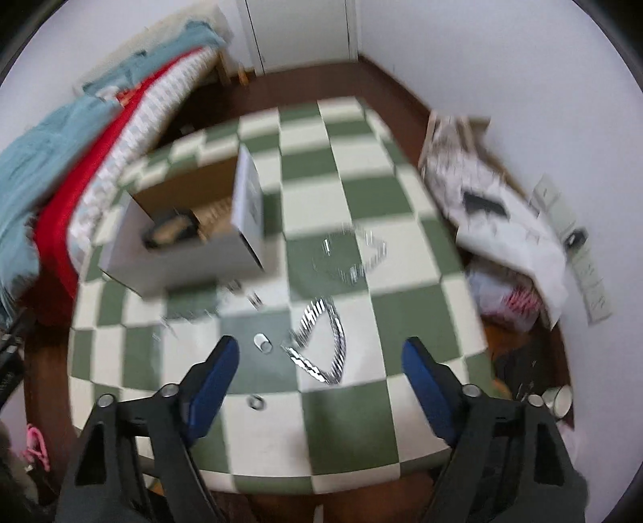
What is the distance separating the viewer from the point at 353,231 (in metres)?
0.251

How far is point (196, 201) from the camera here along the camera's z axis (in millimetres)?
277

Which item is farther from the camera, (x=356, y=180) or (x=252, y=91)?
(x=252, y=91)

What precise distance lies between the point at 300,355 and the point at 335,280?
7.5 centimetres

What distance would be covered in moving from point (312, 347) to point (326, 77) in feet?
6.126

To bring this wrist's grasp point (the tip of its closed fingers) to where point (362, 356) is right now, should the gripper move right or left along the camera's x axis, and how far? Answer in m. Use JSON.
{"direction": "right", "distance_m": 0.034}

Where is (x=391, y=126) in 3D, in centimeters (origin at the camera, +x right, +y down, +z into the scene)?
(34.6, -71.3, 101.7)

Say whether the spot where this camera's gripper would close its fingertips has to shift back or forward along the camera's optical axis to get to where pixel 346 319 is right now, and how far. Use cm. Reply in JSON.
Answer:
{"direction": "forward", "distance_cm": 8.2}

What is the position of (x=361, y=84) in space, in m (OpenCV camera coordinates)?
(0.271, -1.242, 1.273)

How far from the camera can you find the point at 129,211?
0.769 feet

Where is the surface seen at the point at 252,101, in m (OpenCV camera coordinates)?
(-0.436, -1.120, 1.290)

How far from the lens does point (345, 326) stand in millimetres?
209

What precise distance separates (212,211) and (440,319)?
0.905 ft

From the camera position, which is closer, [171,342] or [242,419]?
[242,419]

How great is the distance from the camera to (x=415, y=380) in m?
0.090

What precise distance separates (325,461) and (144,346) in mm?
219

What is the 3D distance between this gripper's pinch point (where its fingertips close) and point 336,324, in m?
0.083

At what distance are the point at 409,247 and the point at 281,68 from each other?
2.216 meters

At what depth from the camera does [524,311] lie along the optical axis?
0.428m

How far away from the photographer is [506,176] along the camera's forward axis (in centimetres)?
57.4

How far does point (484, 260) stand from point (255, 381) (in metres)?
0.614

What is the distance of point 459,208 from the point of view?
1.826ft

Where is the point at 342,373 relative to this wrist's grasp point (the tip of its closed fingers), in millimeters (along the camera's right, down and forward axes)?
(17, 46, 63)

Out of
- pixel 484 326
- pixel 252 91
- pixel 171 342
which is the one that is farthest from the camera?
pixel 252 91

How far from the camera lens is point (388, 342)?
19.9cm

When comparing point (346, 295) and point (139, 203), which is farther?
point (139, 203)

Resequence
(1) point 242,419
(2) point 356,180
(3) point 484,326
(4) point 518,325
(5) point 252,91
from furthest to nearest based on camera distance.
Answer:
(5) point 252,91
(3) point 484,326
(4) point 518,325
(2) point 356,180
(1) point 242,419
